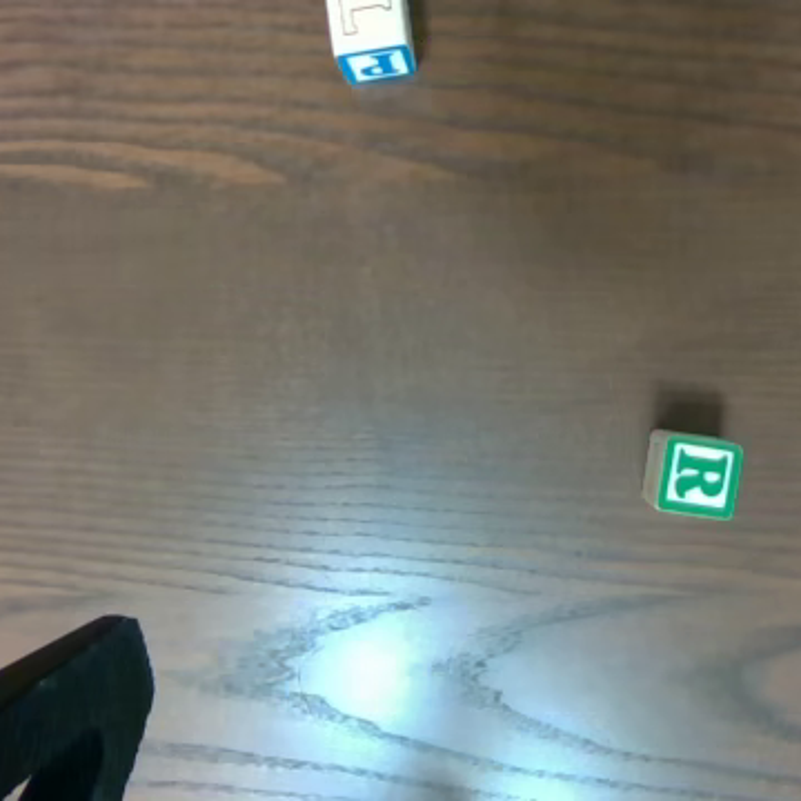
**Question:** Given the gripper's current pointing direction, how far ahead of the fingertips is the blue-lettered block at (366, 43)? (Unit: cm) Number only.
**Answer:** 24

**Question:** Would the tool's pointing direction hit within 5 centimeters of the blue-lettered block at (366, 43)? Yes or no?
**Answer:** No.

